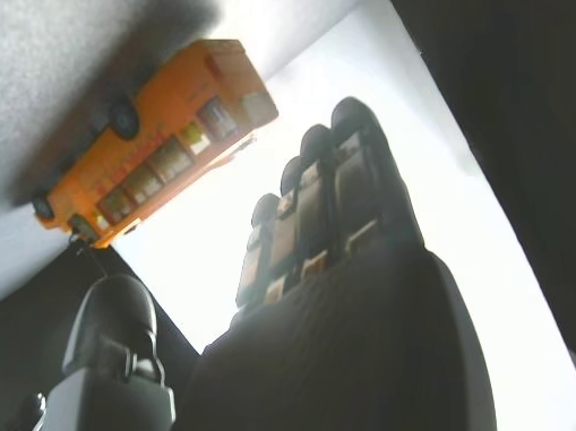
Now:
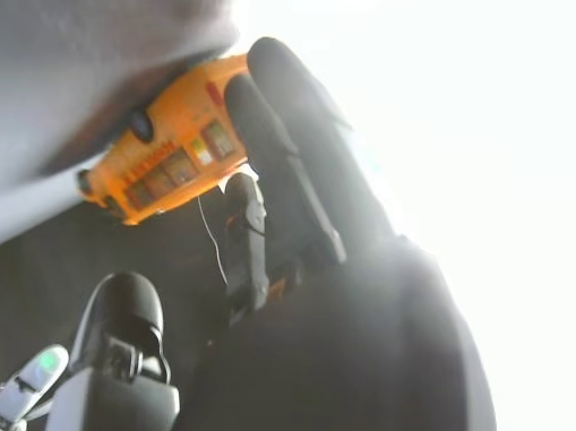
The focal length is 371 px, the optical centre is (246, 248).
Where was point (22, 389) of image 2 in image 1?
out of view
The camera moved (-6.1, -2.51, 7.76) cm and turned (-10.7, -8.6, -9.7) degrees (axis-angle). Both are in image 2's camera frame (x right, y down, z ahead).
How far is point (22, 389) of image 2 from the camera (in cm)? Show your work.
In image 1: out of view, so can't triangulate
Depth by eye ≈ 46.0 cm
